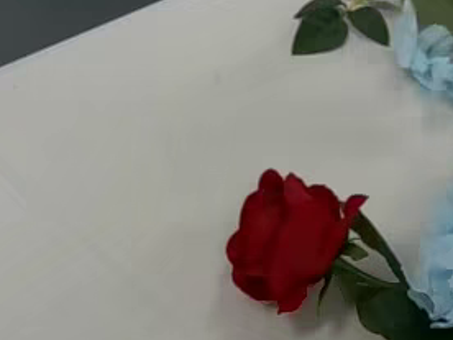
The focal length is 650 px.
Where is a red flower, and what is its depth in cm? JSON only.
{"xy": [281, 242], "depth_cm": 36.6}
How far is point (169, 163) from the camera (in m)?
0.479
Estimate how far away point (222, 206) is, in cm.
45.8
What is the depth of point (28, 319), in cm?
38.0
